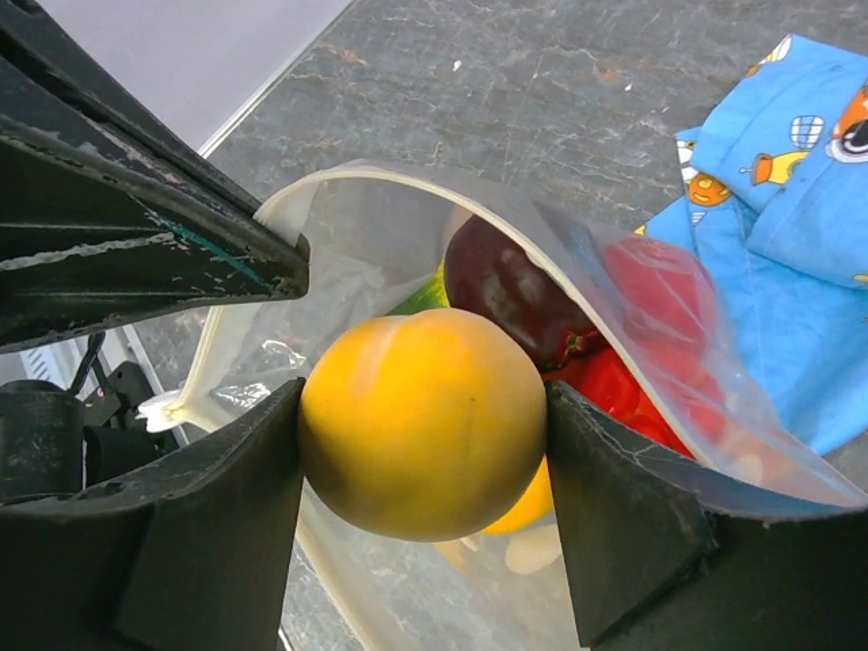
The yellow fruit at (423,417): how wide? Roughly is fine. roughly 6 centimeters
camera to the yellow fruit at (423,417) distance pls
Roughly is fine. The camera is 11 centimeters from the yellow fruit at (423,417).
